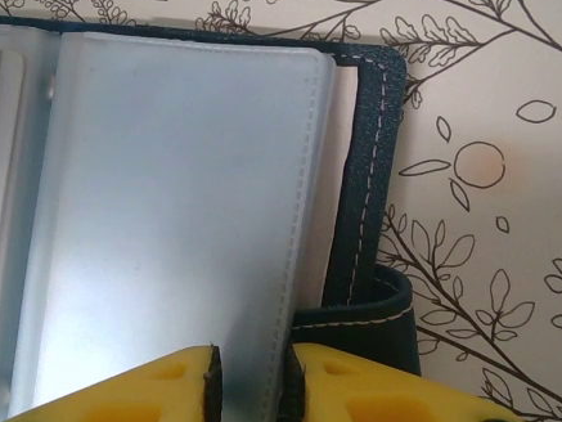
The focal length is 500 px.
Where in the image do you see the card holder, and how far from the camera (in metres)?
(371, 176), 0.094 metres

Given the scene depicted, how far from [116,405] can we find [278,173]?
4.6 centimetres

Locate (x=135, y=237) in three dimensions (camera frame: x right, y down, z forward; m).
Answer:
(-0.029, 0.005, 0.099)

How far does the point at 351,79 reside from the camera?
0.09 m

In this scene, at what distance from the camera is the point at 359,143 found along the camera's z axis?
9.4 cm

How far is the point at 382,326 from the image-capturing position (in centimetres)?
8.8

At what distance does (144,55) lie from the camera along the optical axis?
9.7 cm

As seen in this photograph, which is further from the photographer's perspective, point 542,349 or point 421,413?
point 542,349

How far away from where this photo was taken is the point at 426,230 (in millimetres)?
99

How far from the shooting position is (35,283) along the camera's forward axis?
0.11m

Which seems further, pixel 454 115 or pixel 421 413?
pixel 454 115

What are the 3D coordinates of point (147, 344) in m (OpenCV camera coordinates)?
(-0.027, 0.026, 0.100)

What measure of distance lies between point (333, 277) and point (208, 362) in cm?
2.8

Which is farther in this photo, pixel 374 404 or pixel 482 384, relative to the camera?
pixel 482 384

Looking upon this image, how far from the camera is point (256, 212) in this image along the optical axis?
0.305ft

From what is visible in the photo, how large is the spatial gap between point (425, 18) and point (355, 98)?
23 mm

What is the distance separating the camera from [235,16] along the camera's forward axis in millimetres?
106
